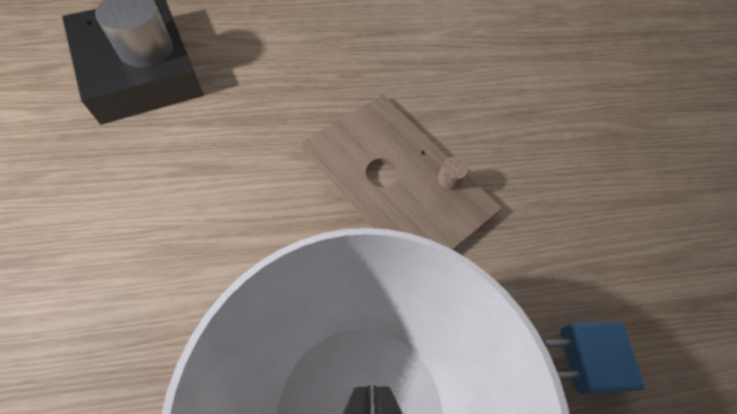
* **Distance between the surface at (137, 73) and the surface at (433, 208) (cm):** 24.6 centimetres
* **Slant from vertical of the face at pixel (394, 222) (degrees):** 90 degrees
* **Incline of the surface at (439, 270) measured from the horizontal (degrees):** 70 degrees
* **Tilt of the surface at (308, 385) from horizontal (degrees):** 0 degrees
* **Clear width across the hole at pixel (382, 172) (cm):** 2.6 centimetres
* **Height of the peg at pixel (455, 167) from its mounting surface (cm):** 1.7 centimetres
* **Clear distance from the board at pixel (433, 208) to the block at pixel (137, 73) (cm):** 9.7 centimetres
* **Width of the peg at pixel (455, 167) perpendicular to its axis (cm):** 1.9 centimetres
